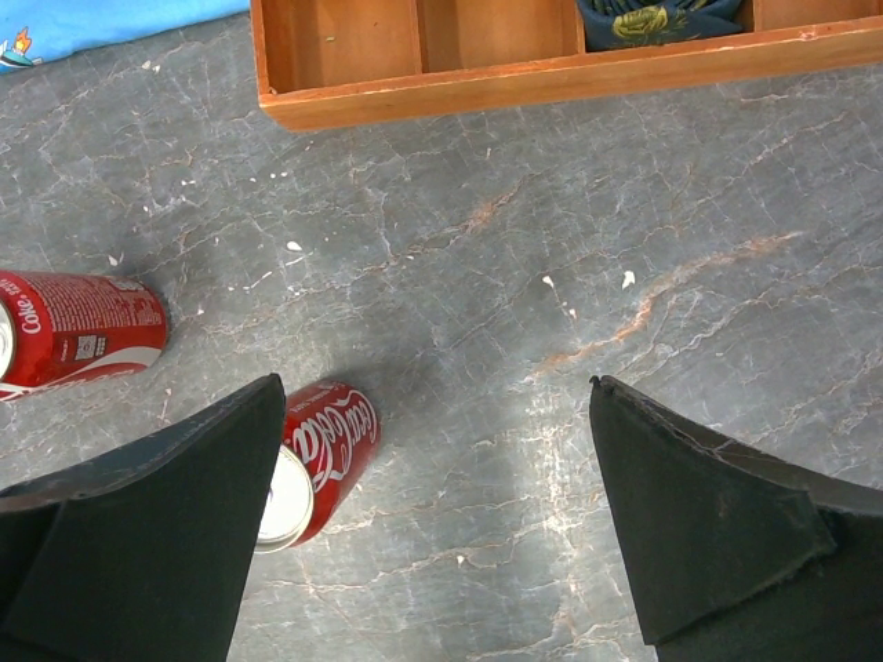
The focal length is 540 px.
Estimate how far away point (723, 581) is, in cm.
7.8
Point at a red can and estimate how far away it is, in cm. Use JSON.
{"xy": [72, 330], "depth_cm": 27.0}
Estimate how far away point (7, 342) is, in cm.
24.6
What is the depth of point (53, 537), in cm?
6.4
